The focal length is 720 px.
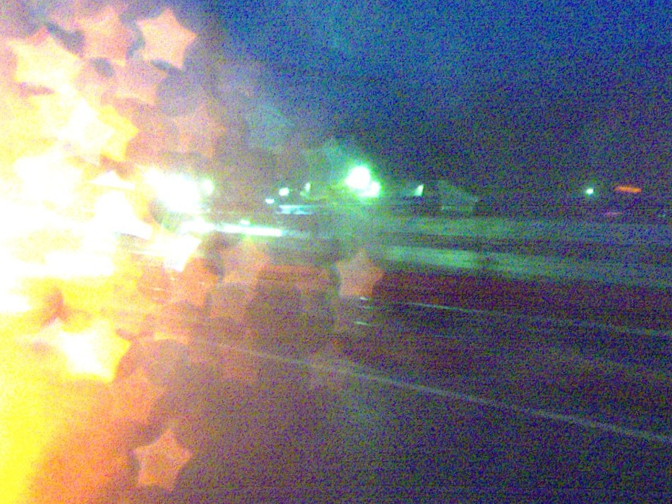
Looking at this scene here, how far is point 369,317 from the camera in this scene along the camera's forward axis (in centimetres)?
2395

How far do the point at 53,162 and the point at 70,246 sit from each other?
60119 mm

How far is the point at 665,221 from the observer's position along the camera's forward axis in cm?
4073

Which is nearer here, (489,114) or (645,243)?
(489,114)

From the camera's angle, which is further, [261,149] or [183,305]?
[261,149]

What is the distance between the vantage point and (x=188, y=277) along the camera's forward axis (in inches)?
409

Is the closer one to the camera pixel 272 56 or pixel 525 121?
pixel 272 56

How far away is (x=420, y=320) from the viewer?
892 inches

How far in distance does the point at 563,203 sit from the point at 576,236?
15276mm

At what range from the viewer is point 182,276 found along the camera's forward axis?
1059cm

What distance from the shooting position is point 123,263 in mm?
8521

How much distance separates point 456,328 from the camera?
2152 centimetres

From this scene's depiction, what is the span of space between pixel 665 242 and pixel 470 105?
1572cm

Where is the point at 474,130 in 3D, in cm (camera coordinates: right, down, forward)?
(597, -509, 3044)

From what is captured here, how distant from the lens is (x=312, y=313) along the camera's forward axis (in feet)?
81.6

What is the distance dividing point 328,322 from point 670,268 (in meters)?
22.4

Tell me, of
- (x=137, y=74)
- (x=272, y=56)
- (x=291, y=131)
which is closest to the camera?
(x=272, y=56)

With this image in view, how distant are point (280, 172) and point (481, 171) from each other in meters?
15.4

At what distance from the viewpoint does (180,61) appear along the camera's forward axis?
294 centimetres

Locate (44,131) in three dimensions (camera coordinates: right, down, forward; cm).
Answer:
(-2459, -1000, 6211)

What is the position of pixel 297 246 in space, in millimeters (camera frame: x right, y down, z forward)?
(-3511, -525, 68078)

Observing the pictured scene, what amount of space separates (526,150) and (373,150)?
78.9 ft

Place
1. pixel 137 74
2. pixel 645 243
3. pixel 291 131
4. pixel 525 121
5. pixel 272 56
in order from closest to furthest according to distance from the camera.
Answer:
pixel 272 56, pixel 137 74, pixel 291 131, pixel 525 121, pixel 645 243
